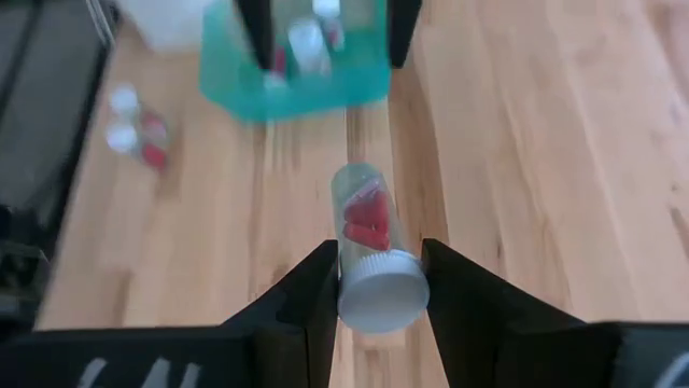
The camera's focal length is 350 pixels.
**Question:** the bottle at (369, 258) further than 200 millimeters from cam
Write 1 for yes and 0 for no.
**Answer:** 0

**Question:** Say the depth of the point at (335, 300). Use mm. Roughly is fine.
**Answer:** 89

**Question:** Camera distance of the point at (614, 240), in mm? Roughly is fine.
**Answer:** 280

